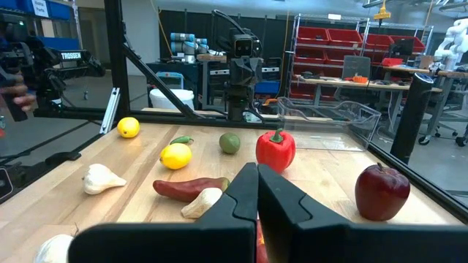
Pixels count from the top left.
Operator: For a vector drawn from the apple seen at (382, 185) to the red pepper seen at (275, 150) in image coordinates, does its horizontal component point right or left?
a) right
b) left
Robot: b
Operator: Which edge should a side-to-side scan start from, right or left, if the apple is meant to come ahead of the red pepper seen at (275, 150)?
a) left
b) right
Robot: b
